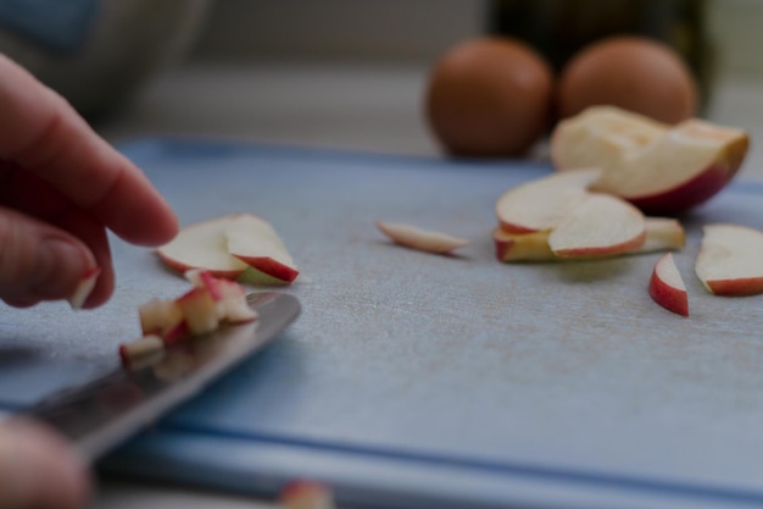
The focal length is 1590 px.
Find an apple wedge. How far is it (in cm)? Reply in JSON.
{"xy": [651, 158], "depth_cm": 57.0}
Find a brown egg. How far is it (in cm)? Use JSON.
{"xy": [629, 79], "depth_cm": 67.2}
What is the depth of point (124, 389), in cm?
39.4
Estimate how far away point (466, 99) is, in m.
0.681
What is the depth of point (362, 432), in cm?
40.0
